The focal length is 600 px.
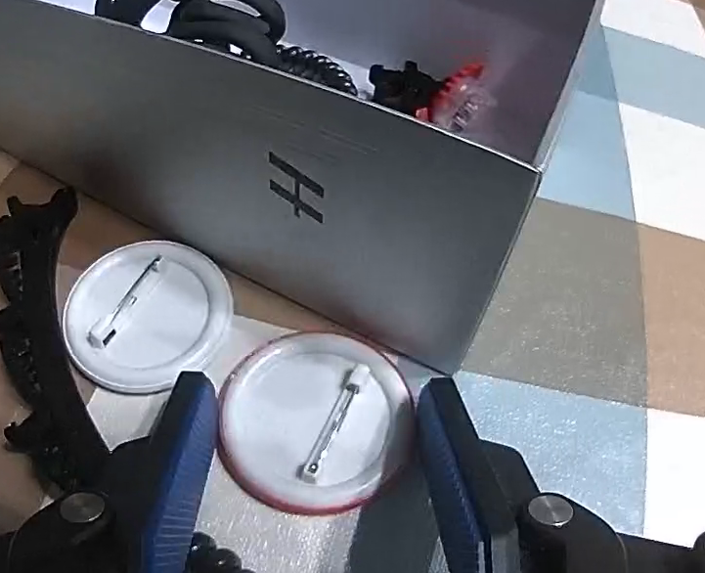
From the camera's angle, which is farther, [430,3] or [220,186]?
[430,3]

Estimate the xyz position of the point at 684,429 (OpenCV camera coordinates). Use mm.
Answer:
(83, 37, 132)

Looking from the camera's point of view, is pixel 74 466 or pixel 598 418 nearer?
pixel 74 466

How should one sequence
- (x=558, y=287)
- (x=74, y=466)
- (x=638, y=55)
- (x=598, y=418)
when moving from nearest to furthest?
(x=74, y=466) < (x=598, y=418) < (x=558, y=287) < (x=638, y=55)

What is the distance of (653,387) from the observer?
13.9 cm

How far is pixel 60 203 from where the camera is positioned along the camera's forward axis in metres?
0.151

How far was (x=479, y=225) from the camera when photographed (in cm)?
9.9

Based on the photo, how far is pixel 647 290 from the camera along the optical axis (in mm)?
156

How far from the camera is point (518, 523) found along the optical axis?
0.078 metres

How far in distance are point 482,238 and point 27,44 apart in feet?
0.371

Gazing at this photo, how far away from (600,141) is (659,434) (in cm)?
10.6

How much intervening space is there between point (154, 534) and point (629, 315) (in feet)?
0.423

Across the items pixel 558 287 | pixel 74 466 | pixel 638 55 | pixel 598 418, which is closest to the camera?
pixel 74 466

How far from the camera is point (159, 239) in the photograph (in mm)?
155

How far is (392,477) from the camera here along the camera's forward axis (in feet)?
0.397

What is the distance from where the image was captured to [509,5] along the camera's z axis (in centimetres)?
15.8

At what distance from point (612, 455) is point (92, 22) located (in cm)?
14.8

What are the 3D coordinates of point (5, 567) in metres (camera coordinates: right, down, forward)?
(-0.047, 0.040, 0.067)

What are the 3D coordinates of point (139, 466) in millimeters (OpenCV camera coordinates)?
(-33, 29, 88)

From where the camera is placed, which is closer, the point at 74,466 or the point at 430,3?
the point at 74,466

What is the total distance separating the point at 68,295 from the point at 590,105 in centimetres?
18.6

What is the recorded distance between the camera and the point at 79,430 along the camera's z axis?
11.4 cm

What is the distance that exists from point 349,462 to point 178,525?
4.5cm
